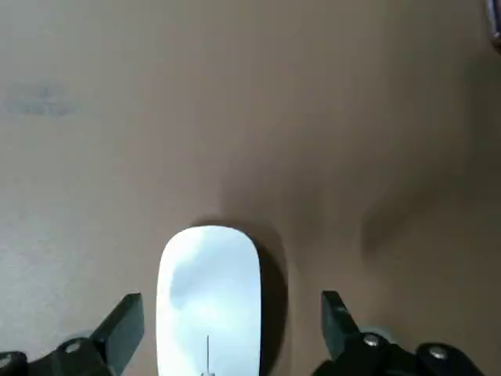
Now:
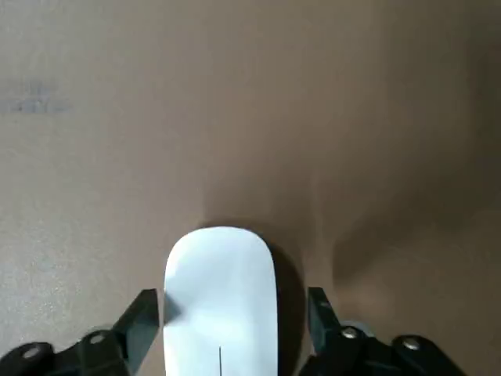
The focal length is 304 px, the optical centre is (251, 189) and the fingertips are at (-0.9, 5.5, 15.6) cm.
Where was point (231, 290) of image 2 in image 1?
[219, 285]
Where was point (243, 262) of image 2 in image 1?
[231, 259]
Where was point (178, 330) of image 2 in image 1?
[168, 323]
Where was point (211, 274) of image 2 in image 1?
[202, 270]
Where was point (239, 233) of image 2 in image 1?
[229, 231]
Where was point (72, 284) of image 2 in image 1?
[63, 285]
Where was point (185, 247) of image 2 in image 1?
[177, 244]
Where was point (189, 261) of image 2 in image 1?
[182, 257]
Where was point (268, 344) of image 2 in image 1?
[252, 336]
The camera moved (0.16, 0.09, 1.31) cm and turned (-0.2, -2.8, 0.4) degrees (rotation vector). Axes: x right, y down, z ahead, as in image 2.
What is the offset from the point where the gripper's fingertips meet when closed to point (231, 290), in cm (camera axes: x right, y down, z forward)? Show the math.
In image 1: (219, 285)
Lens distortion: small
Without the rotation = (219, 285) rotated by (0.2, 2.8, -0.4) degrees = (235, 284)
Parallax in y = 284 - 290 = -6 px, too small to triangulate
Depth by eye ≈ 14.9 cm
Right of the camera = (x - centre x) * depth / focal length = (231 - 251) * 14.9 / 304 = -1.0 cm
Down from the camera = (y - centre y) * depth / focal length = (290 - 189) * 14.9 / 304 = 5.0 cm
From the fingertips = (right, down, depth) - fingertips = (-1.0, 5.0, 14.9) - (-0.9, 5.5, 15.6) = (-0.1, -0.5, -0.7) cm
Would closing now pinch that exact spot? yes
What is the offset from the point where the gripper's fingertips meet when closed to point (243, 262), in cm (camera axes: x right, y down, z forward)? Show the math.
In image 1: (231, 259)
Lens distortion: small
Without the rotation = (231, 259) rotated by (0.2, 2.8, -0.4) degrees = (246, 258)
Parallax in y = 258 - 262 = -4 px, too small to triangulate
Depth by eye ≈ 15.1 cm
Right of the camera = (x - centre x) * depth / focal length = (243 - 251) * 15.1 / 304 = -0.4 cm
Down from the camera = (y - centre y) * depth / focal length = (262 - 189) * 15.1 / 304 = 3.6 cm
From the fingertips = (right, down, depth) - fingertips = (-0.4, 3.6, 15.1) - (-0.9, 5.5, 15.6) = (0.5, -1.9, -0.5) cm
Would closing now pinch that exact spot? no
